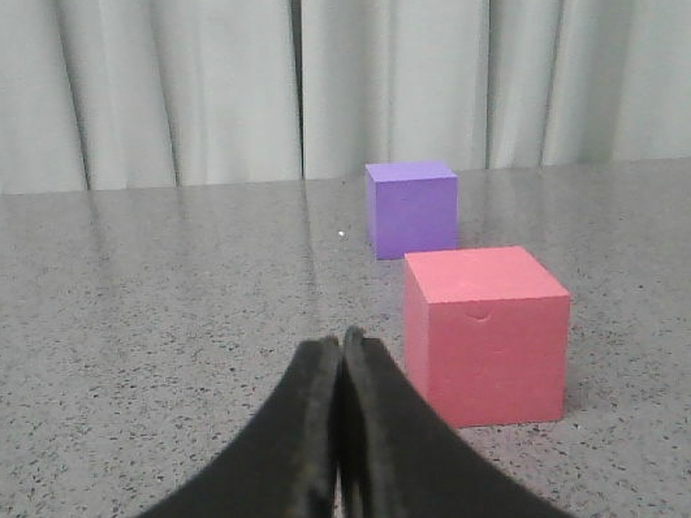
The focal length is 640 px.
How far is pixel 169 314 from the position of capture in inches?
15.73

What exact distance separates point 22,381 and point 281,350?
0.133m

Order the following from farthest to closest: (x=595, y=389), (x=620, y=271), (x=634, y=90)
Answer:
(x=634, y=90), (x=620, y=271), (x=595, y=389)

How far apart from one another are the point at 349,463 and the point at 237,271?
373 mm

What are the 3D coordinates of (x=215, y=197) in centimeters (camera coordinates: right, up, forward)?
(-13.6, 6.4, 66.1)

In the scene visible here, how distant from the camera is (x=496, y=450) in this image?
266 mm

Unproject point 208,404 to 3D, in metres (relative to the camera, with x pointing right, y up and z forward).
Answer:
(-0.065, -0.069, 0.306)

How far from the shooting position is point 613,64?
2.366ft

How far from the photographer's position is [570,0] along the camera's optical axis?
67.0 centimetres

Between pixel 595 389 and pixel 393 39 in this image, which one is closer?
pixel 595 389

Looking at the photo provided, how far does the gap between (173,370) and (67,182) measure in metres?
0.450

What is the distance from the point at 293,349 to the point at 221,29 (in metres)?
0.434

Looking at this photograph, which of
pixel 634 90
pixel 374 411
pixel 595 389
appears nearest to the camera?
pixel 374 411

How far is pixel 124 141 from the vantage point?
69.0 centimetres

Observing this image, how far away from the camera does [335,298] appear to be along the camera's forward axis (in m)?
0.412

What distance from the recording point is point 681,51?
718mm

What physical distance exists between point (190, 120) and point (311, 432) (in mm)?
659

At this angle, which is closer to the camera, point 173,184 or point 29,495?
point 29,495

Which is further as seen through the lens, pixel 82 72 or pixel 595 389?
pixel 82 72

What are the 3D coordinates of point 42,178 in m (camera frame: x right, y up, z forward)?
(-0.331, 0.088, 0.696)

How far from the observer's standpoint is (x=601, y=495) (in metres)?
0.241

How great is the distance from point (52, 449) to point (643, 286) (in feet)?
1.139

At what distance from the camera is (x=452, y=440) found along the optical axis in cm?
8.2
